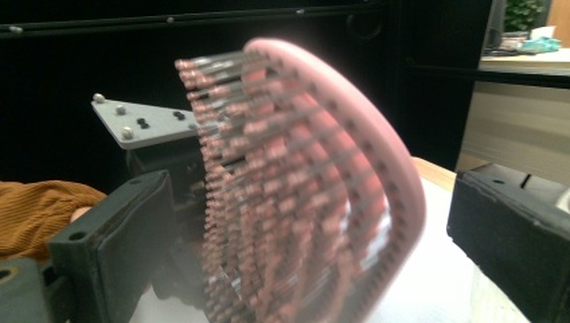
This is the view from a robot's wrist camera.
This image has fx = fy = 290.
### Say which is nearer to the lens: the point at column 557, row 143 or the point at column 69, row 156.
The point at column 69, row 156.

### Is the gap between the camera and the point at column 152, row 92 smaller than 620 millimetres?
Nope.

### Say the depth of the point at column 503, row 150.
1436 millimetres.

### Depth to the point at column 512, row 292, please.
69 millimetres.

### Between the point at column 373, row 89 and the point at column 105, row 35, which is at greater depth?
The point at column 373, row 89.

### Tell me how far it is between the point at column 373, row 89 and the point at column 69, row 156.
1413 millimetres.

